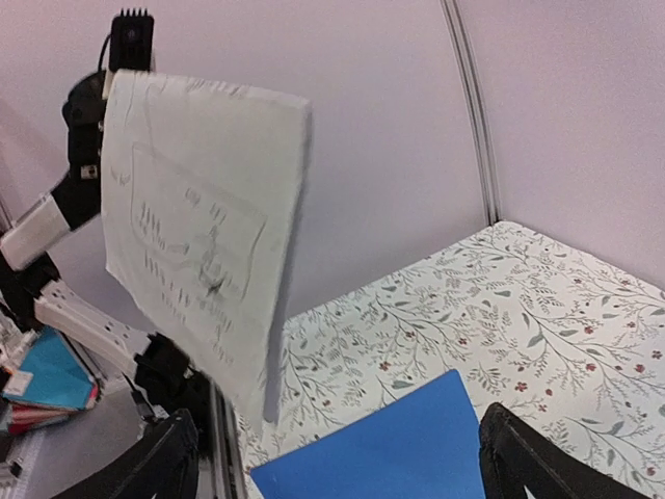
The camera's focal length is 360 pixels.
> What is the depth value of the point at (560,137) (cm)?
54.9 cm.
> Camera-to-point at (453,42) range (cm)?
66.3 cm.
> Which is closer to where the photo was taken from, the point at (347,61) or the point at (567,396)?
The point at (567,396).
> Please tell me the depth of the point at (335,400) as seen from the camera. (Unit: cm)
48.5 cm.
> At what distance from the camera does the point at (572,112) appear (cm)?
49.8 cm.
